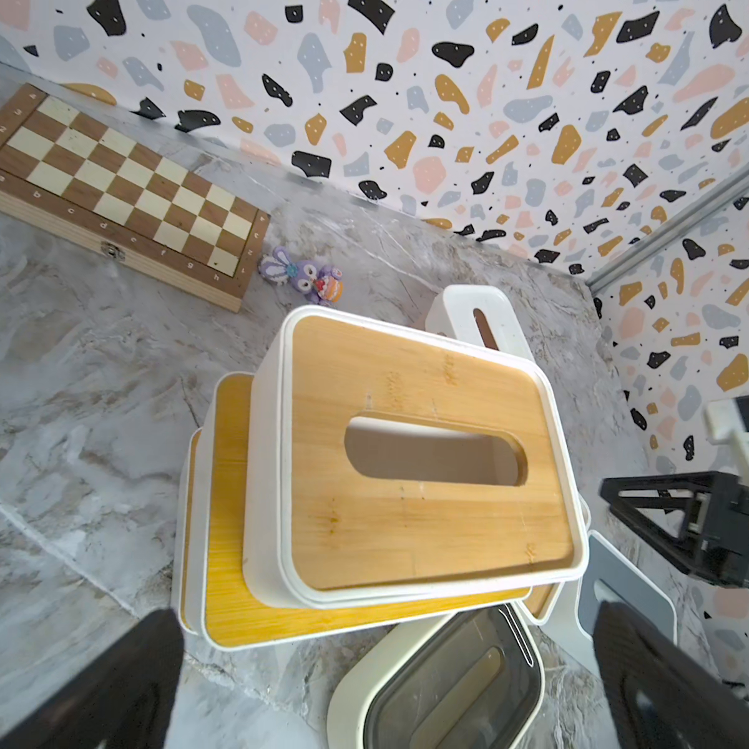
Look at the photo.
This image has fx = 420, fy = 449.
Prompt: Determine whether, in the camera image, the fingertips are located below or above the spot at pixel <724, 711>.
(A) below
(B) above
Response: B

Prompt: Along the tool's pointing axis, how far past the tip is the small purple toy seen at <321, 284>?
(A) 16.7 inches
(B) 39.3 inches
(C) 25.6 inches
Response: A

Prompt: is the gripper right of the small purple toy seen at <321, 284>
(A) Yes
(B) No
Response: A

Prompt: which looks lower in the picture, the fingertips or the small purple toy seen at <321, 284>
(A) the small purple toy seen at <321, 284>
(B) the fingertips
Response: B

